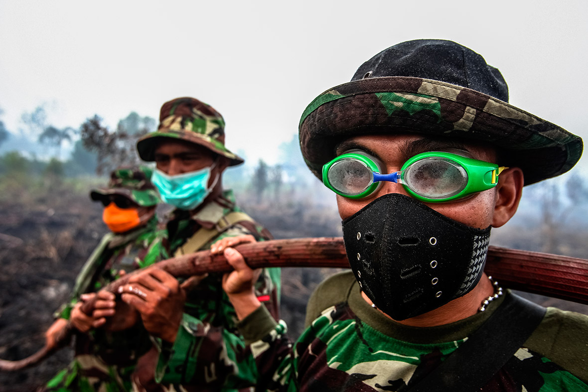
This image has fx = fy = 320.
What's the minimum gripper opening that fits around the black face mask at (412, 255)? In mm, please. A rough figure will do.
I'd put it at 135 mm.
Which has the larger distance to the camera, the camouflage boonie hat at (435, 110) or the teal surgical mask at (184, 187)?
The farther one is the teal surgical mask.
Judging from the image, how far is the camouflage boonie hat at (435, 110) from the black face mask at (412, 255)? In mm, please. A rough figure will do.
About 134 mm apart.
